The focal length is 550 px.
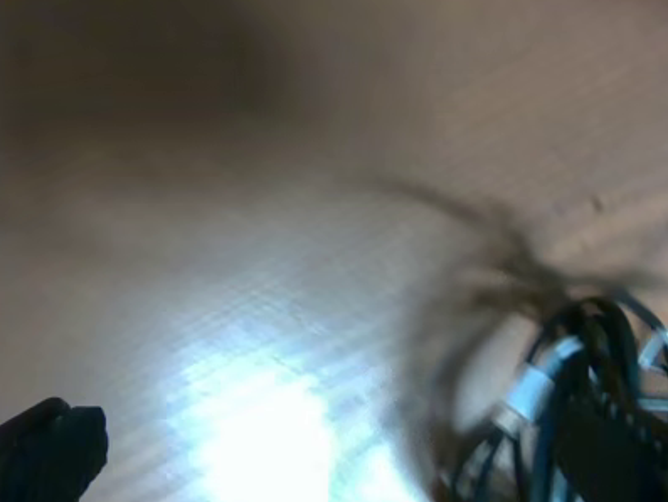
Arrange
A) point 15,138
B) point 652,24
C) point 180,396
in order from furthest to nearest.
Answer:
1. point 652,24
2. point 180,396
3. point 15,138

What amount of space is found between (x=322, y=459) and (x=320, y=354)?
0.04m

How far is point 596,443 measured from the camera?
0.293 feet

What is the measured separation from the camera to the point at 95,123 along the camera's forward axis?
170mm

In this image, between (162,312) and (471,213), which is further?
(471,213)

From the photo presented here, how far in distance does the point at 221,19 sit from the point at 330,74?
40 mm

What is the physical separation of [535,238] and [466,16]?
86 millimetres

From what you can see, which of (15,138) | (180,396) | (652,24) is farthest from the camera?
(652,24)

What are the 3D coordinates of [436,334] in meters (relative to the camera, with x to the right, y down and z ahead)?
(0.039, 0.031, 0.206)

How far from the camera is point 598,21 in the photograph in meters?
0.20

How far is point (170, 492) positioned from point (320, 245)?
101 mm

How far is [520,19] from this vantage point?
197 mm

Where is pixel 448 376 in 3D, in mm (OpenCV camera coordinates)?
(44, 48, 210)

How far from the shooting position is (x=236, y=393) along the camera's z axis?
192 millimetres

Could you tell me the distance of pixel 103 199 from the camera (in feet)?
0.57

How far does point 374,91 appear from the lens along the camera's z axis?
18.9 centimetres

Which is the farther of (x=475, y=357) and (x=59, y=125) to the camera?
(x=475, y=357)

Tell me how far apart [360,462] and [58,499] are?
13.5cm

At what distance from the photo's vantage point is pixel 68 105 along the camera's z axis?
0.550 ft

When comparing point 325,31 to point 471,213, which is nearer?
point 325,31

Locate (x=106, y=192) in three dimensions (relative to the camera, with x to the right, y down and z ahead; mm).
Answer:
(-73, -19, 174)

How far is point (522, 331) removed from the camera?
21.5cm
